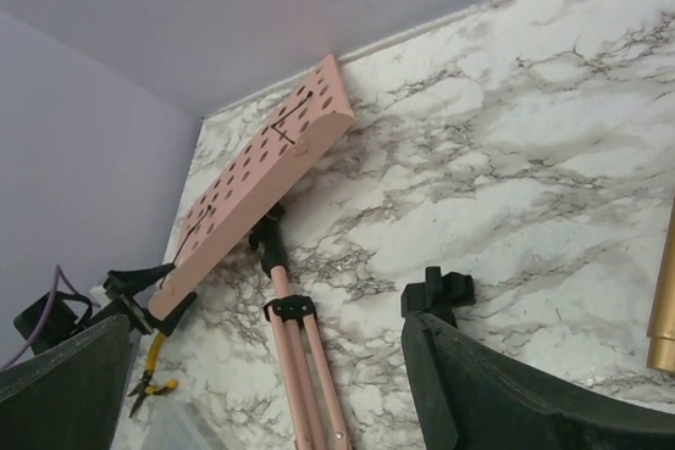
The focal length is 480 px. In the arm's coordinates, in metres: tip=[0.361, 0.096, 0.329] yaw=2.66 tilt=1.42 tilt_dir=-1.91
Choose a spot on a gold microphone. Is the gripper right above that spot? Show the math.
Gold microphone: pixel (657, 351)
Spot straight below the gripper: (589, 429)
Gap right in the image ≈ 0.059 m
Gap up in the image ≈ 0.039 m
Image right, in the arm's axes = (cos(yaw), sin(yaw)) = (cos(2.66), sin(2.66)) = (-0.886, 0.463)
Image up, in the arm's axes = (-sin(yaw), cos(yaw)) = (-0.463, -0.886)
Move = gap right × image right + gap up × image up = 0.059 × (-0.886, 0.463) + 0.039 × (-0.463, -0.886) = (-0.070, -0.007) m
Target = tip + move = (0.361, 0.096) + (-0.070, -0.007) = (0.291, 0.089) m
Distance to move = √((-0.070)² + (-0.007)²) = 0.070 m
Lined up (within 0.02 m)? 0.070 ≥ 0.02, so no
